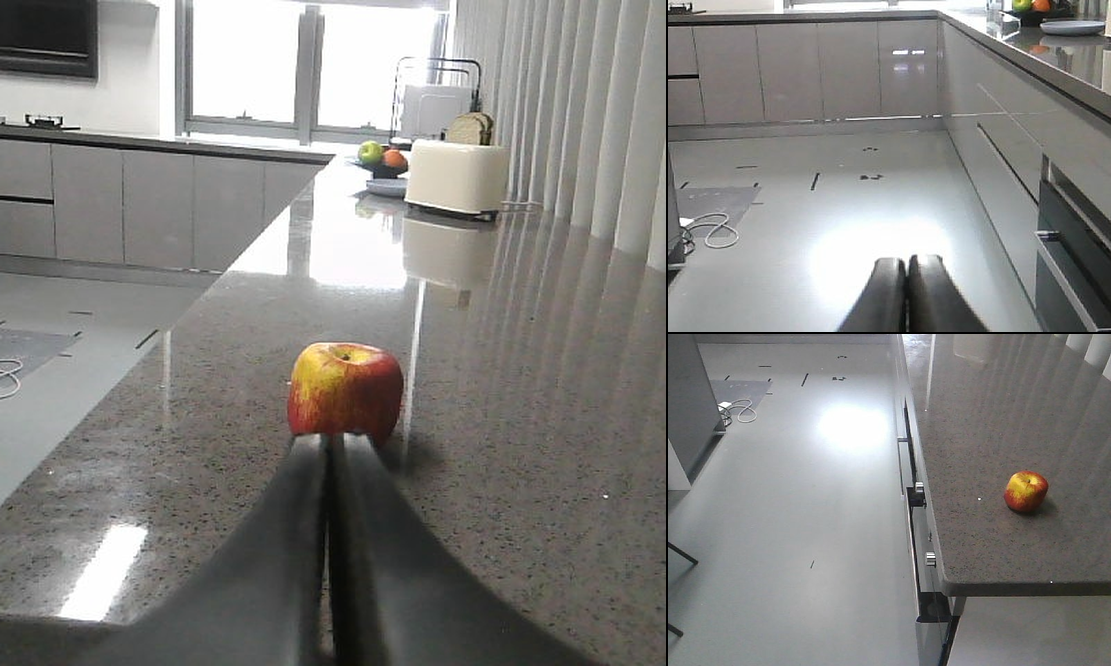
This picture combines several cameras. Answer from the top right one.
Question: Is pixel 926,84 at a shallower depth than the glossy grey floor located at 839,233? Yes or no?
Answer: no

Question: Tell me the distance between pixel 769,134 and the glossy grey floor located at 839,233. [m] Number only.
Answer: 1.74

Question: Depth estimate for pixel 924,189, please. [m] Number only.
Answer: 2.87

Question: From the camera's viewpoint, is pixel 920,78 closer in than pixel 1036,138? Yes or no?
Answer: no

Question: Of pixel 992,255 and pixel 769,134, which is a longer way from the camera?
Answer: pixel 769,134

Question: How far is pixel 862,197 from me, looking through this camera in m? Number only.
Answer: 2.80

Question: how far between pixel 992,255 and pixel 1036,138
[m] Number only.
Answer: 0.77

